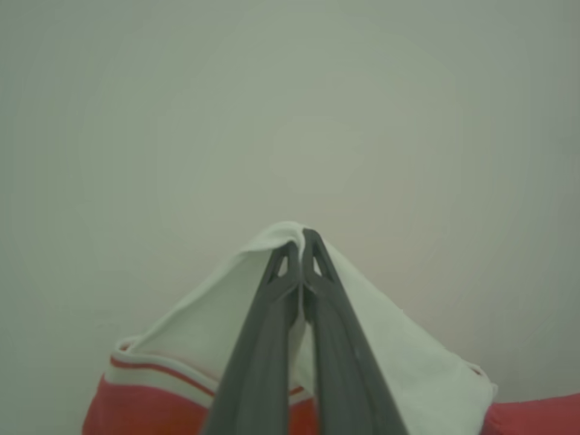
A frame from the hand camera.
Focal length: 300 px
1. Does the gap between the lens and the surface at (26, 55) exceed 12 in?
no
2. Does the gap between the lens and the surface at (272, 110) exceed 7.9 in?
yes
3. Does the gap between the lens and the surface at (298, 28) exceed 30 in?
no
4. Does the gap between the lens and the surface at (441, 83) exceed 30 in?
no
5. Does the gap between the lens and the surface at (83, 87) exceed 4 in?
yes
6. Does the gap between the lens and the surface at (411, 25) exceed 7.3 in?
yes
